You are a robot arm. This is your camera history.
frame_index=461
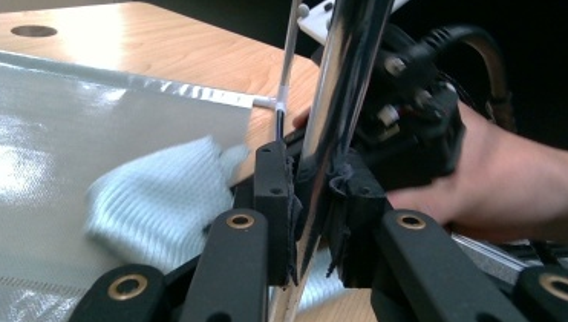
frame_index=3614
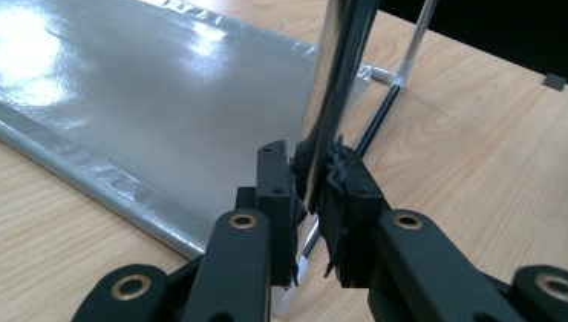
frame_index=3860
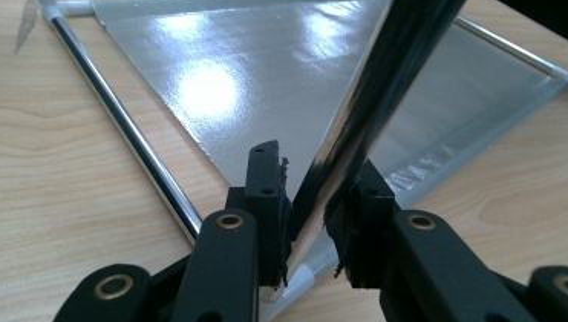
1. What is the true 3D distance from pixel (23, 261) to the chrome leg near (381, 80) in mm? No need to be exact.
Roughly 143 millimetres
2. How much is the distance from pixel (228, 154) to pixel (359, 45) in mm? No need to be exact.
Roughly 218 millimetres
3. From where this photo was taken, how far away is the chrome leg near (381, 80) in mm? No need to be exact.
Roughly 64 millimetres
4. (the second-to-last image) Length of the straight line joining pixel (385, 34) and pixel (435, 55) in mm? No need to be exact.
Roughly 73 millimetres
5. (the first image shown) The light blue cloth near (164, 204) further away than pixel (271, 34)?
No
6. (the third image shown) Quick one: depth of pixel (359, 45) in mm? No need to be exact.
Roughly 346 millimetres
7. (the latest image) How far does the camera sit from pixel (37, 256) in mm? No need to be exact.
Roughly 125 millimetres
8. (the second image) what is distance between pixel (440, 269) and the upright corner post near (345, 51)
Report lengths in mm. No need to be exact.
Roughly 48 millimetres
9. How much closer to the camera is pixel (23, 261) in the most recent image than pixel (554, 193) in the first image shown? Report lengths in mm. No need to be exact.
54 millimetres
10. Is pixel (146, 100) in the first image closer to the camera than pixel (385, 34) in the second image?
Yes
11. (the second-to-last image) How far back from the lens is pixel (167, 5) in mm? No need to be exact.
Roughly 388 millimetres
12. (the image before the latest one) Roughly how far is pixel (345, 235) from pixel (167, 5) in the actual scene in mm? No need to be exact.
Roughly 399 millimetres
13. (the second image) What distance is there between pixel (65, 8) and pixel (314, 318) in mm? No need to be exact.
Roughly 382 millimetres
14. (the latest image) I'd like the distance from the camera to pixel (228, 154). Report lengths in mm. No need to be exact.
Roughly 196 millimetres
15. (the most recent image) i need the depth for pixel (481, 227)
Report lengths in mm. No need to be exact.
Roughly 201 millimetres
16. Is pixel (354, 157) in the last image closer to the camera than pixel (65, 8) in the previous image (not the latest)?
Yes
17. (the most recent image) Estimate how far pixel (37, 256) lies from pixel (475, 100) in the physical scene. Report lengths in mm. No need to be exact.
Roughly 354 millimetres
